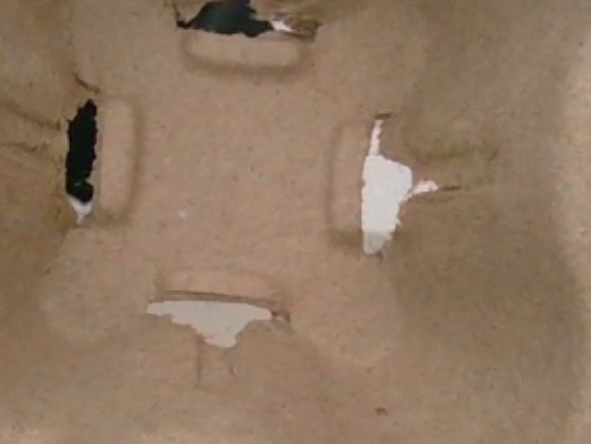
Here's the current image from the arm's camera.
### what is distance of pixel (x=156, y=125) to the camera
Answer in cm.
I'd estimate 12.2 cm.

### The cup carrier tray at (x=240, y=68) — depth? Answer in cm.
I'd estimate 12.4 cm.

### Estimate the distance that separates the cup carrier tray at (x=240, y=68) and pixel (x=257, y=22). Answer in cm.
Roughly 0.7 cm.

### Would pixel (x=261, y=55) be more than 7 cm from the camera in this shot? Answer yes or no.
yes

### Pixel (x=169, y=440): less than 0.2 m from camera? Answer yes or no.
yes

